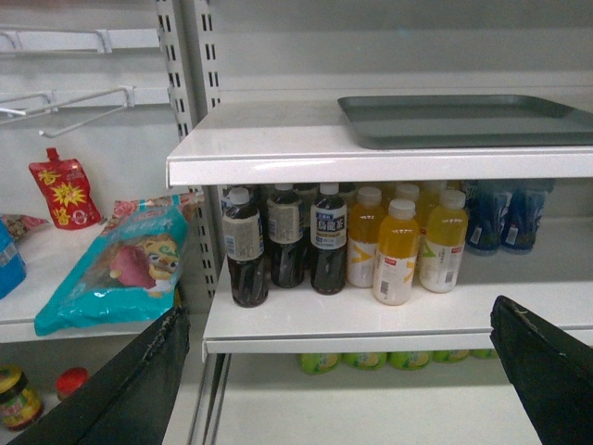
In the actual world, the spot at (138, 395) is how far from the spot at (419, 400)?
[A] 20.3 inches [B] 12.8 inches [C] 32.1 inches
C
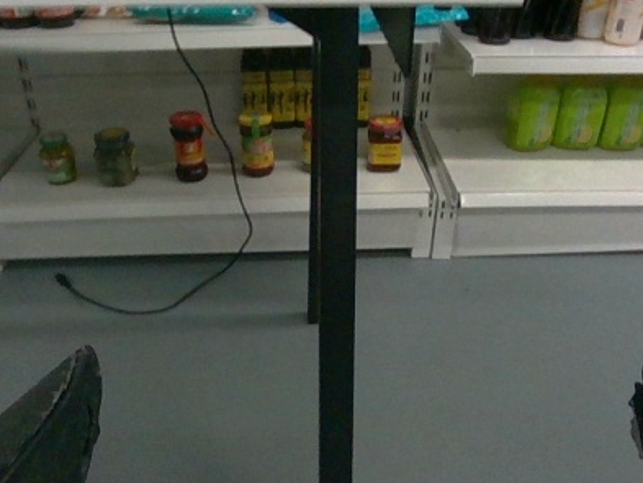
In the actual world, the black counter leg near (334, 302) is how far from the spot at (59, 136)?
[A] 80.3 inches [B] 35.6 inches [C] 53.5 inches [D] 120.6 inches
B
